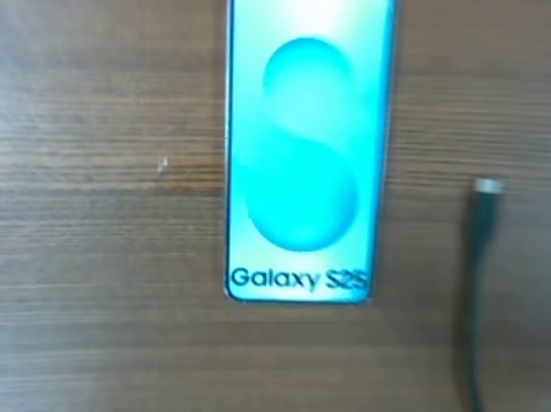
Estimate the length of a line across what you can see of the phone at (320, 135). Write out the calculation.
Real size ≈ 7.2 cm
Opposite edges: (227, 133), (386, 138)
Size in the image = √((386 - 227)² + (138 - 133)²) = 159 px
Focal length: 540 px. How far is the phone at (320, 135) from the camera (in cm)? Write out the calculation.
Distance from the camera = focal length × real size / size in the image = 540 × 7.2 / 159 = 24.5 cm
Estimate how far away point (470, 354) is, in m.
0.283
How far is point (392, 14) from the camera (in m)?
0.232
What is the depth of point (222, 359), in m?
0.271
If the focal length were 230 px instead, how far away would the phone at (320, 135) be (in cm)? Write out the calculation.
Distance from the camera = focal length × real size / size in the image = 230 × 7.2 / 159 = 10.4 cm
